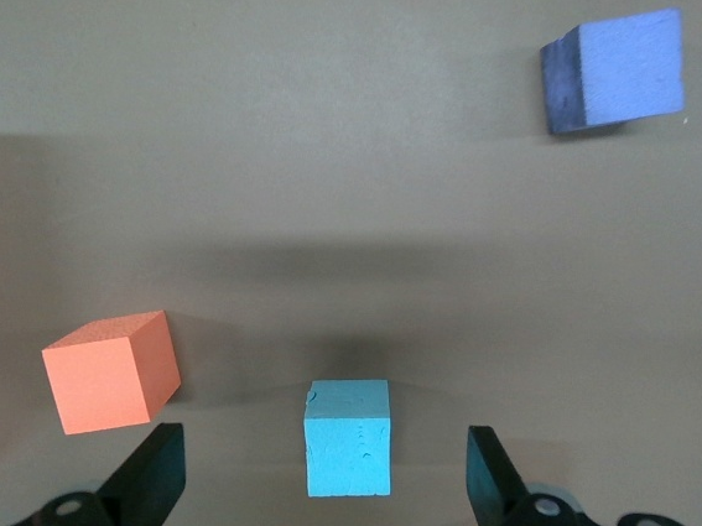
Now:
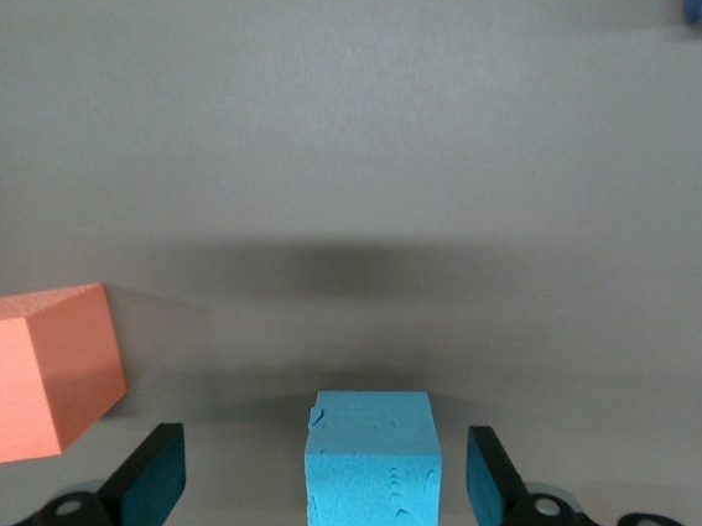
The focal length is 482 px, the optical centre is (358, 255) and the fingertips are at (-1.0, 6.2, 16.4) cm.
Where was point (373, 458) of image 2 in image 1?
[347, 420]
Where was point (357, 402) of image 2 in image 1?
[338, 387]
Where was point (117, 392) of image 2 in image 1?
[175, 385]
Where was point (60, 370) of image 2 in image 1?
[147, 370]
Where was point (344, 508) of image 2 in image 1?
[330, 452]
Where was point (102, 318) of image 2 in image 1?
[165, 334]
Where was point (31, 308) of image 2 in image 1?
[127, 330]
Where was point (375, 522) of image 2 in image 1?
[350, 462]
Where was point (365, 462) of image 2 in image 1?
[342, 423]
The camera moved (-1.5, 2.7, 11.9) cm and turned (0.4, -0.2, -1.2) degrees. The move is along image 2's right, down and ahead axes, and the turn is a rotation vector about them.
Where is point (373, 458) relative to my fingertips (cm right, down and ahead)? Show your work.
Same point in image 1: (347, 420)
Lens distortion: small
Corrected for the turn = (347, 420) rotated by (-0.4, 0.2, 1.2) degrees = (345, 424)
Parallax in y = 424 − 458 = -34 px
Pixels from centre = 424 − 255 = 169 px
Depth = (focal length × move down − pixels from centre × move ahead) / parallax = (482 × 2.7 − 169 × 11.9) / (-34) = (1301.4 − 2011.1) / (-34) = -709.7 / (-34) = 20.9 cm
Right of the camera = (x − centre x) × depth / focal length = (373 − 358) × 20.9 / 482 = 0.7 cm
Down from the camera = (y − centre y) × depth / focal length = (458 − 255) × 20.9 / 482 = 8.8 cm
From the fingertips = (right, down, depth) − fingertips = (0.7, 8.8, 20.9) − (-1.0, 6.2, 16.4) = (1.7, 2.6, 4.5) cm
Between the fingers? no
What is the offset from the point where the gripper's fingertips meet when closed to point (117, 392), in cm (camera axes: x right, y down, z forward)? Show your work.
Same point in image 1: (175, 385)
Lens distortion: small
Corrected for the turn = (175, 385) rotated by (-0.4, 0.2, 1.2) degrees = (174, 385)
Parallax in x = 174 − 117 = 57 px
Pixels from centre = 174 − 358 = -184 px
Depth = (focal length × move right − pixels from centre × move ahead) / parallax = (482 × (-1.5) − (-184) × 11.9) / 57 = (-723 − (-2189.6)) / 57 = 1466.6 / 57 = 25.7 cm
Right of the camera = (x − centre x) × depth / focal length = (117 − 358) × 25.7 / 482 = -12.8 cm
Down from the camera = (y − centre y) × depth / focal length = (392 − 255) × 25.7 / 482 = 7.3 cm
From the fingertips = (right, down, depth) − fingertips = (-12.8, 7.3, 25.7) − (-1.0, 6.2, 16.4) = (-11.8, 1.1, 9.3) cm
Between the fingers? no
